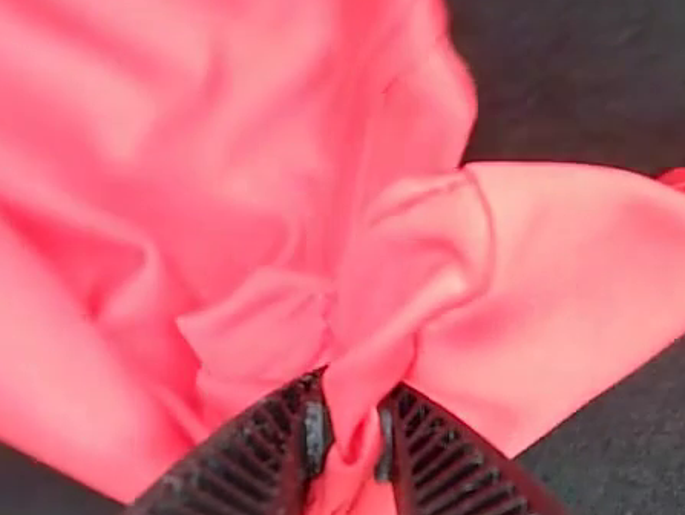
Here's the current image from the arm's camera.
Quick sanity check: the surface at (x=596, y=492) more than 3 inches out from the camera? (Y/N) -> Y
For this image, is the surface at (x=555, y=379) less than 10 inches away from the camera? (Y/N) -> Y
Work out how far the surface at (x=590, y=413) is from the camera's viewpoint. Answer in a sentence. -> The distance from the camera to the surface at (x=590, y=413) is 7.2 inches.
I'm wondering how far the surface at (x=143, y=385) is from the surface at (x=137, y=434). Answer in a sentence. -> Measured point to point, the surface at (x=137, y=434) and the surface at (x=143, y=385) are 0.4 inches apart.
